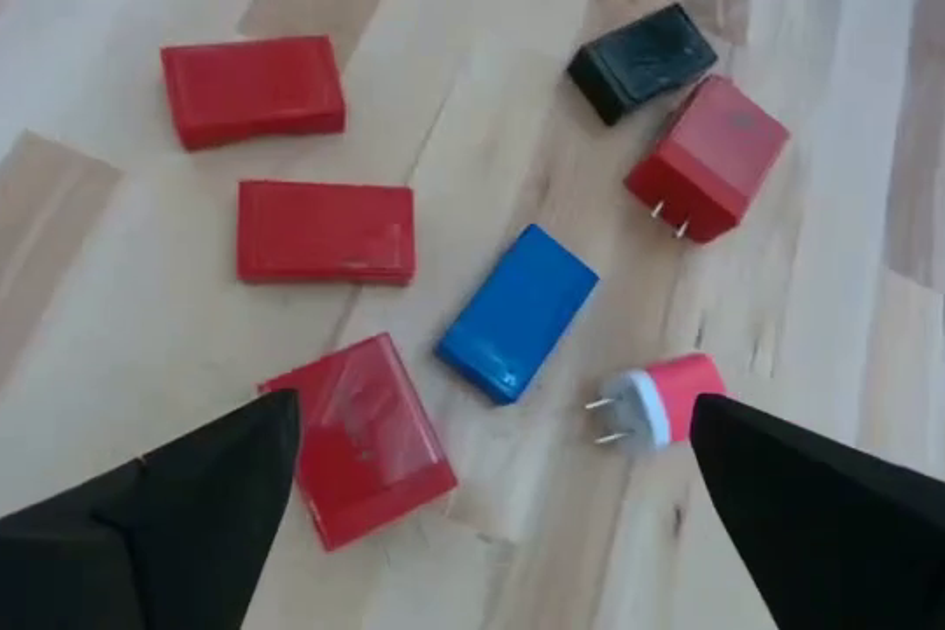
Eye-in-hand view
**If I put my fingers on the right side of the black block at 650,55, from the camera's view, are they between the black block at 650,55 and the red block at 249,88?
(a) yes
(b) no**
b

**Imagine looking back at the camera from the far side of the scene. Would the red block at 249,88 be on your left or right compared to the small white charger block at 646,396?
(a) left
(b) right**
b

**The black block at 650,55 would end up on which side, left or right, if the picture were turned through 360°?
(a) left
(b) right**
b

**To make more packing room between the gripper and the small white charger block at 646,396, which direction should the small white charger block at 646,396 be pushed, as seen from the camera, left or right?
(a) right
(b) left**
a

